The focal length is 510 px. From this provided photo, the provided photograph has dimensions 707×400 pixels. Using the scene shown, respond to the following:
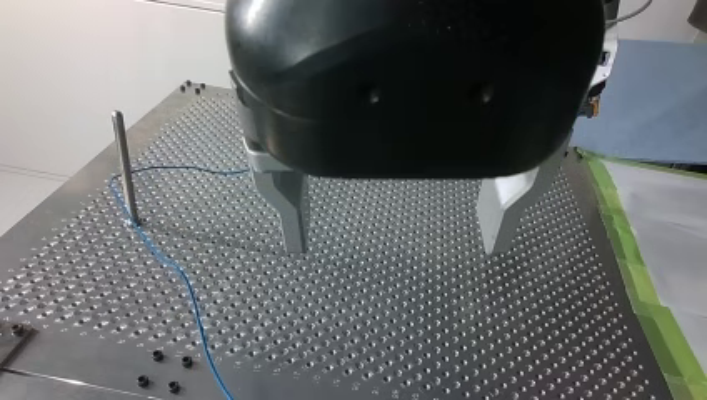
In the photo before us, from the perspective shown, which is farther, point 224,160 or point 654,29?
point 654,29

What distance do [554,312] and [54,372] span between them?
54.7 centimetres

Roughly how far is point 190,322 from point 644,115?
3.438 feet

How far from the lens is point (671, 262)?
75.2cm

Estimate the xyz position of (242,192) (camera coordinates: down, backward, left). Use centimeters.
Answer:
(-3.5, -75.4, 17.4)

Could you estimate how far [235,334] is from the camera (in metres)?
0.537

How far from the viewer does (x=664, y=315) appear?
0.646 m

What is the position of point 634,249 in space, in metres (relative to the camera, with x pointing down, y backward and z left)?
(0.050, -0.761, -0.411)

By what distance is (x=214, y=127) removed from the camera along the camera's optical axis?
0.911m

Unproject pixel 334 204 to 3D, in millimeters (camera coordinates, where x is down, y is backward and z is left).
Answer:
(-17, -760, 38)

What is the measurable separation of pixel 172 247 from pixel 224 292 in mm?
107

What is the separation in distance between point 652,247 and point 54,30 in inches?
65.44

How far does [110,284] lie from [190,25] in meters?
1.091

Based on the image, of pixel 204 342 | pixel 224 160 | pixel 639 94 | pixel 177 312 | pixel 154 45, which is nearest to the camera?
pixel 204 342

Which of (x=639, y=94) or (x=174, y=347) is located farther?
(x=639, y=94)

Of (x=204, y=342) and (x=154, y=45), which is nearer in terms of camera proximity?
(x=204, y=342)

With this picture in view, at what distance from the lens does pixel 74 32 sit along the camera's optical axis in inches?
59.46

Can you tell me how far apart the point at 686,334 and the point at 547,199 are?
0.297m

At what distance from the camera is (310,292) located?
60.1 cm

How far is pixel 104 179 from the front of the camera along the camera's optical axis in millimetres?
737

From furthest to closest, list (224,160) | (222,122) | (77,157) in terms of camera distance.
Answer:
(77,157) > (222,122) > (224,160)

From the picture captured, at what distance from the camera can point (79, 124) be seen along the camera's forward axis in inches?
66.81

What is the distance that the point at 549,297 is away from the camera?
0.649m
